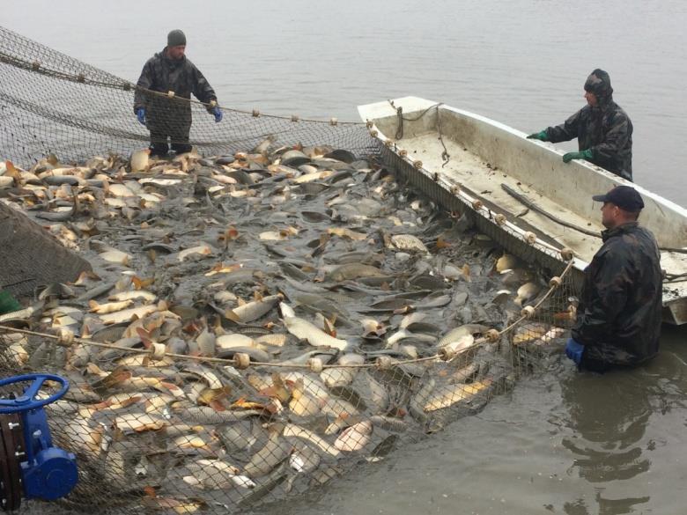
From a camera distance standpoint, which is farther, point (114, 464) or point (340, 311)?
point (340, 311)

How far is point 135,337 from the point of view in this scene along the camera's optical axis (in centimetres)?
641

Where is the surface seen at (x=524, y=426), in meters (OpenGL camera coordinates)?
(1.44, -1.35, -5.70)

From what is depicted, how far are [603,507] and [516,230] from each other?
11.5 ft

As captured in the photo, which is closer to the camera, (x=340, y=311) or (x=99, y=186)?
(x=340, y=311)

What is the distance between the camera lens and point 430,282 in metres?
7.73

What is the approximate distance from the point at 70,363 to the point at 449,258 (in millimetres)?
4394

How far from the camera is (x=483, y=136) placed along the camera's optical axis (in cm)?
1070

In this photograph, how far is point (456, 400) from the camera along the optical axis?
594 centimetres

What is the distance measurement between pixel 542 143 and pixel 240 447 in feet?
20.7

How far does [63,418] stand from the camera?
4.95 m

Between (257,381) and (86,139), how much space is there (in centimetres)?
859

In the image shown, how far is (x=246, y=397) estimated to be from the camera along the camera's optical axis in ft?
18.9

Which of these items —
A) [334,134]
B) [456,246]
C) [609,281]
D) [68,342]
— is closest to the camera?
[68,342]

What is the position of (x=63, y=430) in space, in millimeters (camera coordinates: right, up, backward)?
(-1839, -1141, -4711)

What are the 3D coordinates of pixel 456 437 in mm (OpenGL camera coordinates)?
(881, -1406, -5578)

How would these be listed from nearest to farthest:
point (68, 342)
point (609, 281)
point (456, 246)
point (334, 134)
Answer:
point (68, 342)
point (609, 281)
point (456, 246)
point (334, 134)

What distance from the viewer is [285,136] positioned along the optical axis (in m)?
13.0

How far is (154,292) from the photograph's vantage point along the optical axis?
7465 mm

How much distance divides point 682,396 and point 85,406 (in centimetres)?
483

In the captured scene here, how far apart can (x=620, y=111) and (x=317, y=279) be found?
413cm

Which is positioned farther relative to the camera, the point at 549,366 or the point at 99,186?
the point at 99,186

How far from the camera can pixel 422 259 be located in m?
8.40
